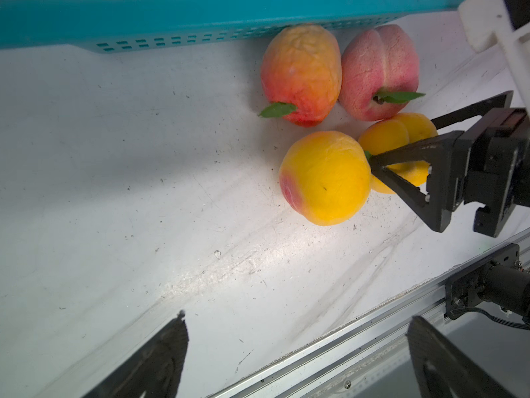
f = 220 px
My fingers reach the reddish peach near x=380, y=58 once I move 7.2 centimetres to the right, 10.1 centimetres up and 14.6 centimetres forward.
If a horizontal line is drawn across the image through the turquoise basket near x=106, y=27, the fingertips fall below it.
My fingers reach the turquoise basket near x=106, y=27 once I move 6.9 centimetres to the left, 10.4 centimetres up and 3.9 centimetres forward.
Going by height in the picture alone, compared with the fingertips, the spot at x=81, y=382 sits lower.
